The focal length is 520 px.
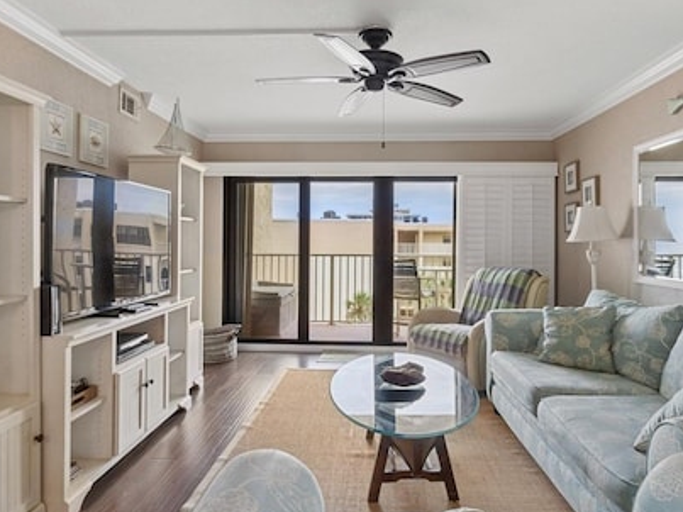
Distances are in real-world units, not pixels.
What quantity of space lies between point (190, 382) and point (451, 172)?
3.28m

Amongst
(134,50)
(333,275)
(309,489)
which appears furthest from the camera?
(333,275)

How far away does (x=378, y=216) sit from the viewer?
18.7 ft

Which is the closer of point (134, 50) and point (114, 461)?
point (114, 461)

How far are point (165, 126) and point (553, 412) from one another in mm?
3952

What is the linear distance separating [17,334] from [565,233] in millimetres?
4730

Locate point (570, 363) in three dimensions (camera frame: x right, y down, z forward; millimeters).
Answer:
(1361, 640, 3032)

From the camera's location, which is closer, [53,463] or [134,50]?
[53,463]

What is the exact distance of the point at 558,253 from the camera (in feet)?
17.6

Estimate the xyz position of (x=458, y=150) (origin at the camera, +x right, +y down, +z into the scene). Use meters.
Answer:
(1.25, -1.12, 5.49)

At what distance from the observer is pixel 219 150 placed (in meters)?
5.73

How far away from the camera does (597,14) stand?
2.65 meters

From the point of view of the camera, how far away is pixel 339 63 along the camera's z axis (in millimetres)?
3477

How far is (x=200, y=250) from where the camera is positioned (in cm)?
446

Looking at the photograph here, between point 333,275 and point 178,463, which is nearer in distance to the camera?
point 178,463

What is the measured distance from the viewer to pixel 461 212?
17.9ft

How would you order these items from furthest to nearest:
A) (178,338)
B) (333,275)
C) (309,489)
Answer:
1. (333,275)
2. (178,338)
3. (309,489)

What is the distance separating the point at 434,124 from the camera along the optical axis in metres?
5.14

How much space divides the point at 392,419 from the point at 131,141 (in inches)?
120

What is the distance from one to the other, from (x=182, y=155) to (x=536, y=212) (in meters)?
3.57

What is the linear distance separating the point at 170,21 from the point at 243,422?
8.19 ft

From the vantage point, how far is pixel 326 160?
561 cm

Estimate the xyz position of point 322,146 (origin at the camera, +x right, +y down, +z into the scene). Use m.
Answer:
(-0.20, -1.17, 5.61)
